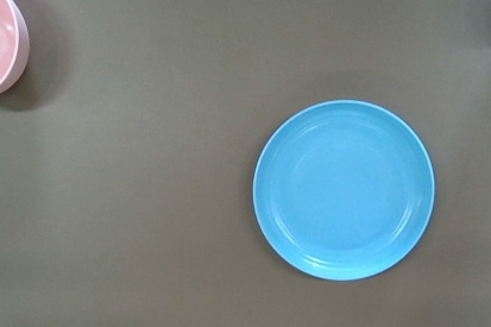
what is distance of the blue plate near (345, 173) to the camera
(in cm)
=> 52.3 cm.
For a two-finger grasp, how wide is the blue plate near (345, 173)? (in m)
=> 0.201 m.
